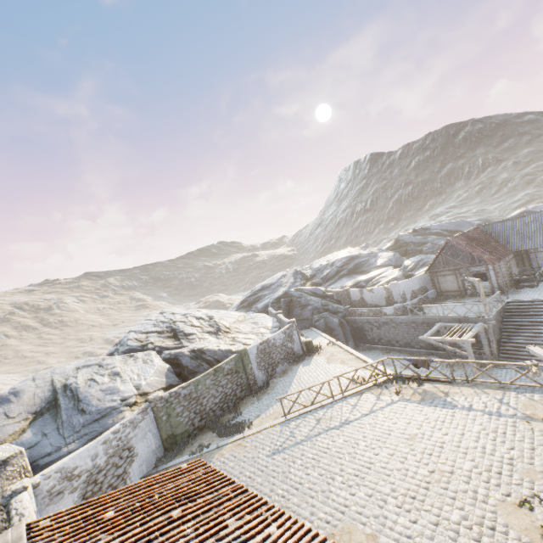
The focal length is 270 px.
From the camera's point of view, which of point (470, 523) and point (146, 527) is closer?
point (146, 527)

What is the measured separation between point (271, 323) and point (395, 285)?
13.4 metres

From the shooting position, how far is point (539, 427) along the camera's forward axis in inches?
388

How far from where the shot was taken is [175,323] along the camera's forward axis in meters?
27.2

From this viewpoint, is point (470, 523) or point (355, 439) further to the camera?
point (355, 439)

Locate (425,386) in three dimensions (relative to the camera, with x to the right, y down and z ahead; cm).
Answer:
(808, 603, 1424)

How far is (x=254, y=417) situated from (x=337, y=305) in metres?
19.9

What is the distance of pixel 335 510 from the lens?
9.00m

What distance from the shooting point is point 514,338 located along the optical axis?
66.8 feet

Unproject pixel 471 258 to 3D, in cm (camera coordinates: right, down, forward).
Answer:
(1856, -122, 2522)

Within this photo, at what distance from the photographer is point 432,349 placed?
24.0 m

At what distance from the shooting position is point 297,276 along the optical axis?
41.1 meters

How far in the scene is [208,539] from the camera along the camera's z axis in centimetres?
530

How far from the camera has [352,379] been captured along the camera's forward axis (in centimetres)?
1566

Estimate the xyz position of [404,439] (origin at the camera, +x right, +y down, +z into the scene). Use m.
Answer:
(5.43, 6.89, 11.10)

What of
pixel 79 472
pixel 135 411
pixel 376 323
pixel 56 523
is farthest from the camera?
pixel 376 323

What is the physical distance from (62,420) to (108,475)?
418cm

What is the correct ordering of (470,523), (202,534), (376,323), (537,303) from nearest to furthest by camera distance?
(202,534) → (470,523) → (537,303) → (376,323)

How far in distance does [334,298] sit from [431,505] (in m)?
26.6

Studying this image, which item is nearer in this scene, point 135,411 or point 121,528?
point 121,528

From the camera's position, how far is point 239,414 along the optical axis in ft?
55.6

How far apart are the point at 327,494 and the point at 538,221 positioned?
31.0m

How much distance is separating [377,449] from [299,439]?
3.68 meters
